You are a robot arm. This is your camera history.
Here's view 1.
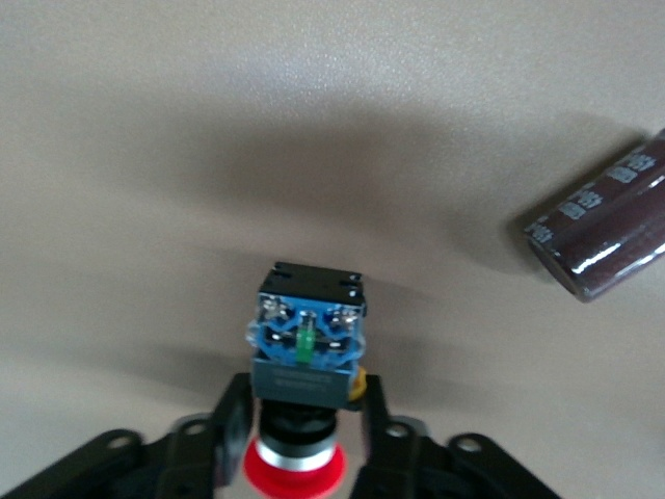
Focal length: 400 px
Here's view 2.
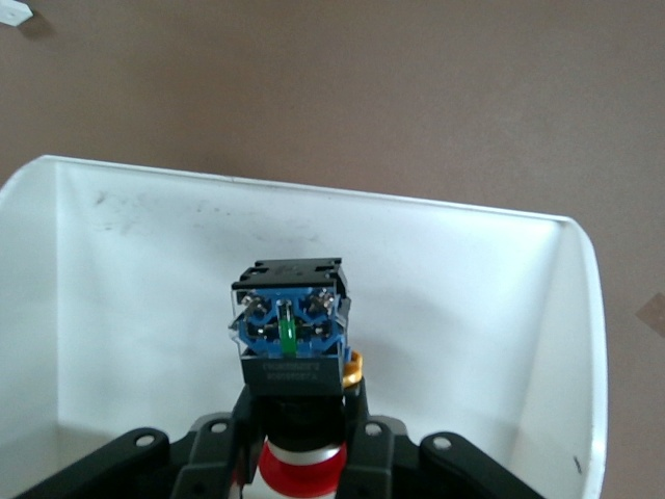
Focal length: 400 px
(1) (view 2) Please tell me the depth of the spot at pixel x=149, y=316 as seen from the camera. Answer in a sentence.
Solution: It's 22.8 cm away.
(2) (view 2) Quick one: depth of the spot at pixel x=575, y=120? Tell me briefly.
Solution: Roughly 29.5 cm.
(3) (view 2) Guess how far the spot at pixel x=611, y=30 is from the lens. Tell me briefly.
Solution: Somewhere near 28.2 cm.
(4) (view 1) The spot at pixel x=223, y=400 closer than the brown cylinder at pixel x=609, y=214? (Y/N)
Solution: N
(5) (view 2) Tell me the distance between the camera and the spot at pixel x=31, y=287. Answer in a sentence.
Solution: That's 21.1 cm.
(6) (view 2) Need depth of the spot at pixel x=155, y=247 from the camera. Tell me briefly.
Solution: 21.9 cm or so.
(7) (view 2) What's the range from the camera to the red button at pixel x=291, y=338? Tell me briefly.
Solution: Estimated at 12.5 cm.
